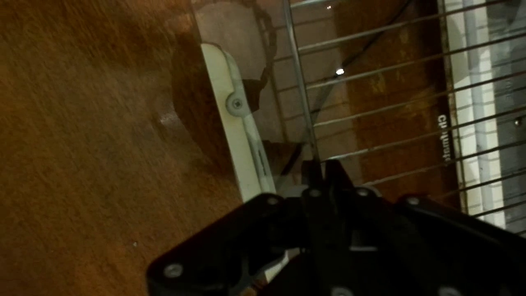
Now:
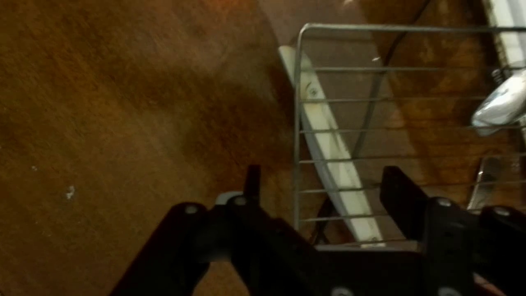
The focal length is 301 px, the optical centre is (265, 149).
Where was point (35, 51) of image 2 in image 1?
out of view
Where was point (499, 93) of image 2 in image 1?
moved
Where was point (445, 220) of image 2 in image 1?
on the gripper
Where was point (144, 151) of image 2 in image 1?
[40, 131]
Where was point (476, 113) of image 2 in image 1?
moved
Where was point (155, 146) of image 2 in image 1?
[55, 127]
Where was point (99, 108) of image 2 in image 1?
out of view
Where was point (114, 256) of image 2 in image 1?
out of view
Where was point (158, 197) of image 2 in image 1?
[50, 186]
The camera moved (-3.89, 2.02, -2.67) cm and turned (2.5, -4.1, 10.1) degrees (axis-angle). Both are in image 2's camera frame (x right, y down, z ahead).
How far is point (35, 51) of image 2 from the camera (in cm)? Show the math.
Match in image 1: out of view, so can't triangulate
Depth: about 22.1 cm
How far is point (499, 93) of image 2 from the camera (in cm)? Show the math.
Match in image 1: it moved, so can't triangulate
Depth: about 23.4 cm
